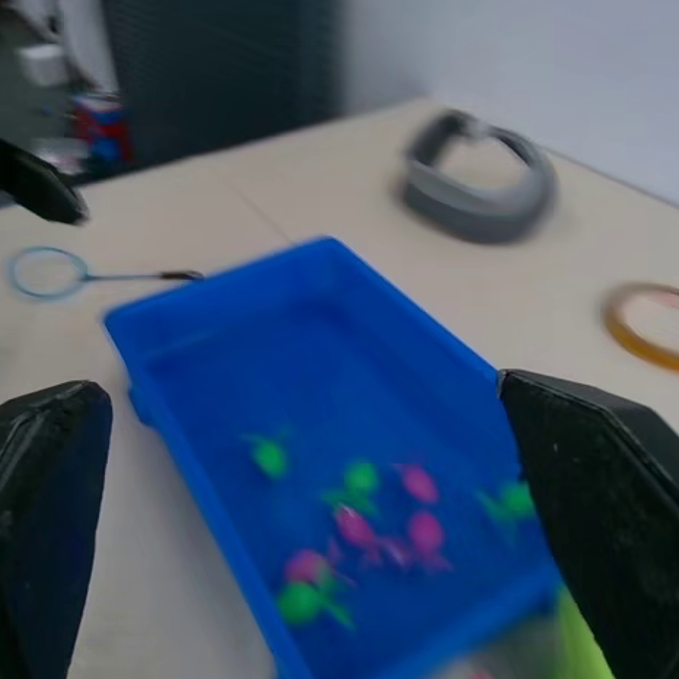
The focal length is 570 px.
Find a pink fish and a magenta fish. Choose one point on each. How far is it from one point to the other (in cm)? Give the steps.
Pink fish: pixel (417, 481), depth ≈ 34.2 cm
Magenta fish: pixel (424, 529), depth ≈ 31.8 cm
Gap across the image ≈ 2.1 cm
Depth gap = 34.2 − 31.8 = 2.4 cm
Distance = √(gap across the image² + depth gap²) = √(2.1² + 2.4²) = 3.2 cm
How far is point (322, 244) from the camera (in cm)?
45.9
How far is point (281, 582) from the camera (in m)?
0.301
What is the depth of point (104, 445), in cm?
9.6
